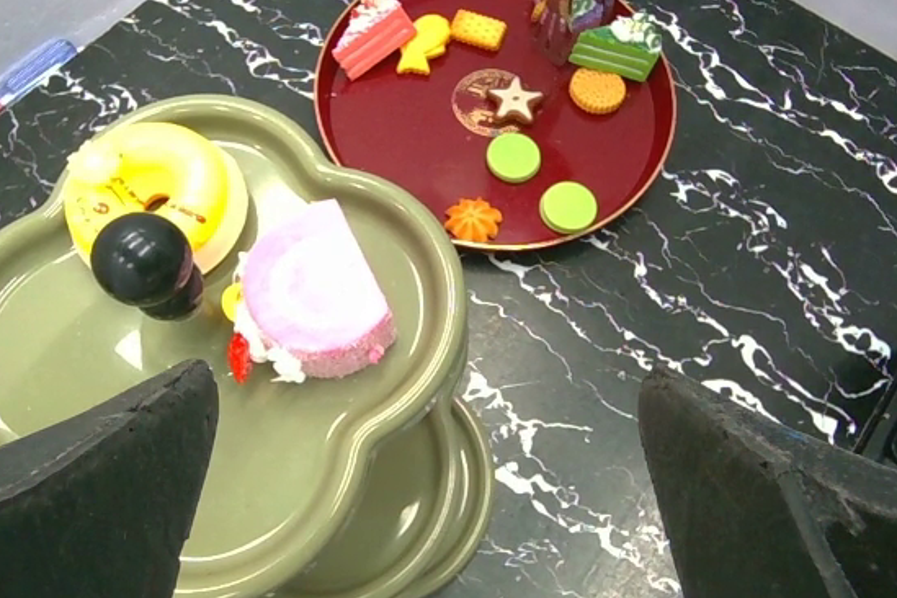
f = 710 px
<question>If the left side of the image is trimmed away right up to the gripper, is the black knob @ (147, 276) removed?</question>
<answer>Yes.</answer>
<question>The black knob would linger in the frame longest under a pan in which direction, left or right?</question>
<answer>Left.</answer>
